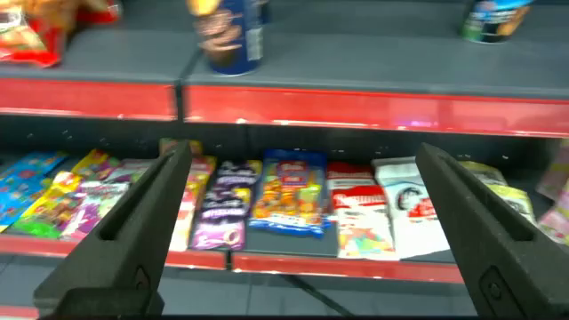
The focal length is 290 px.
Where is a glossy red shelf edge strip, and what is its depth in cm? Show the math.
Position in the image: (496, 116)
Edge pixels: (376, 128), (378, 92)
Size in pixels = sqrt((378 - 376)^2 + (128 - 92)^2) = 36 px
Real size ≈ 3.8 cm
Depth = focal length * real size / size in pixels = 290 * 3.8 / 36 = 30.6 cm
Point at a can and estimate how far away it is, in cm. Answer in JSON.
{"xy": [492, 16], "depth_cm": 37.3}
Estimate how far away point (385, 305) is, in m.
0.92
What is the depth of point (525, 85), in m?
0.32
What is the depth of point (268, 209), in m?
0.65
